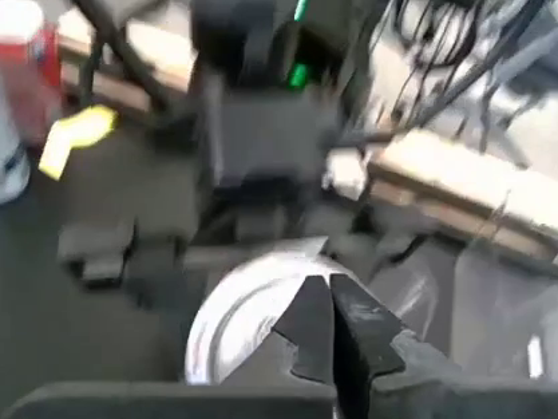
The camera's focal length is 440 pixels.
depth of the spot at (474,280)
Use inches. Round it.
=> I'd estimate 19 in.
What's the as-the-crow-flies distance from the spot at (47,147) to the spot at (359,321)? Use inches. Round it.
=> Best guess: 18 in.
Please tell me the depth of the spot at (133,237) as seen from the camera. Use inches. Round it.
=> Maybe 8 in.
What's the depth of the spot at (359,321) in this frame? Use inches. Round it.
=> Its depth is about 3 in.
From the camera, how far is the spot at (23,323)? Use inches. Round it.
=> I'd say 14 in.
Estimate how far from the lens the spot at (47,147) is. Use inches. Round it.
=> 17 in or so.
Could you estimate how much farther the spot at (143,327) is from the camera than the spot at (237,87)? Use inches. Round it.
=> The gap is 6 in.
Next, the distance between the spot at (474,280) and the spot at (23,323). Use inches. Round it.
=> roughly 18 in
